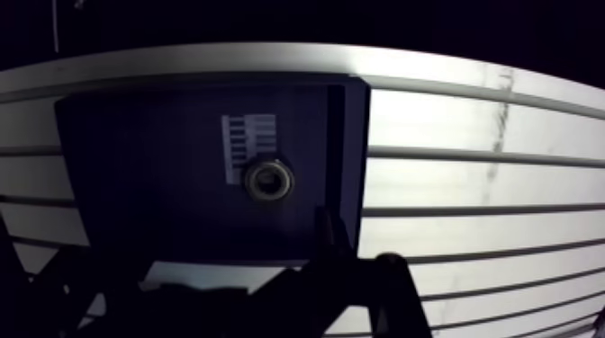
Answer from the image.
Query: Estimate the distance between the camera and pixel (480, 124). Use centimeters. Round it. Use a full sentence.
Result: Measured from the camera, pixel (480, 124) is 23 centimeters away.
Query: What's the 3D distance pixel (480, 124) to pixel (159, 125), in centimeters? Round it. Use a full sentence.
Result: The real-world distance between pixel (480, 124) and pixel (159, 125) is approximately 23 centimeters.
Query: When you look at this picture and think about how far things are from the camera, which would you say is nearer, pixel (470, 294) or pixel (25, 111)? Use a full sentence.
Result: Depth-wise, of pixel (470, 294) and pixel (25, 111), the nearer is pixel (25, 111).
Query: camera to pixel (48, 155) distance pls
Use centimeters. Round it. Use a full sentence.
Result: Pixel (48, 155) appears at a camera distance of 24 centimeters.
Query: Judge whether pixel (495, 164) lies more than 18 centimeters away from the camera.
Result: yes
Query: What is the Euclidean distance between pixel (451, 162) and pixel (470, 294), in centimeters? Round it. Use a full sentence.
Result: A string stretched from pixel (451, 162) to pixel (470, 294) would measure 16 centimeters.
Query: depth of pixel (159, 125)
Use centimeters. Round it. Use a full sentence.
Result: From the viewpoint of this photo, pixel (159, 125) is 22 centimeters away.
Query: does the camera sit more than 10 centimeters from pixel (451, 162)
Result: yes
